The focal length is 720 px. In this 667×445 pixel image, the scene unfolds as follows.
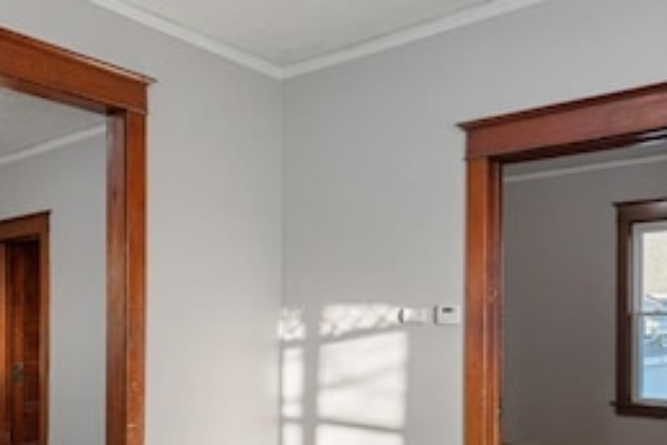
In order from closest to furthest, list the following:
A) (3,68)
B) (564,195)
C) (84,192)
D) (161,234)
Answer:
(3,68), (161,234), (84,192), (564,195)

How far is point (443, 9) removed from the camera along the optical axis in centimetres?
379

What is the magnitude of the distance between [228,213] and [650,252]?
4212 mm

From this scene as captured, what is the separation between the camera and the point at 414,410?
368 cm

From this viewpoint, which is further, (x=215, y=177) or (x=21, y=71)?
(x=215, y=177)

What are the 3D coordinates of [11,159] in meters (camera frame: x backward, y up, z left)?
(-6.69, 0.52, 2.90)

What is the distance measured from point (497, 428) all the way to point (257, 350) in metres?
1.50

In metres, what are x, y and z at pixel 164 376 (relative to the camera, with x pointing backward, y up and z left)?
(-3.67, -0.81, 0.88)

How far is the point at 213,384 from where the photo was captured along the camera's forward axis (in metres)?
3.93

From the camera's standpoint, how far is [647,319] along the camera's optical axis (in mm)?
6451

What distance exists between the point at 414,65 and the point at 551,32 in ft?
2.47

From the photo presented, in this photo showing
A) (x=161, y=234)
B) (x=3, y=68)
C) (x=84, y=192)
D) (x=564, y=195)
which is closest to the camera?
(x=3, y=68)

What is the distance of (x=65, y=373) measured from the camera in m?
5.97

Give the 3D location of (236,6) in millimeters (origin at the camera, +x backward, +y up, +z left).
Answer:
(-3794, 1032, 480)

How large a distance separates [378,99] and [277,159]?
772mm

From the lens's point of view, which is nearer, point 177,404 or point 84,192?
point 177,404

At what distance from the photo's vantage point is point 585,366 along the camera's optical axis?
667 cm

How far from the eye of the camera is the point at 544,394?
6859 mm

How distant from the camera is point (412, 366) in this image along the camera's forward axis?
374cm

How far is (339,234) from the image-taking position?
416 cm

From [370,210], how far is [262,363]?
112 cm

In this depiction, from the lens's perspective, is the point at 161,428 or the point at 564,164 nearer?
the point at 161,428

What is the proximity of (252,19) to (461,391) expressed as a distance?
219 centimetres
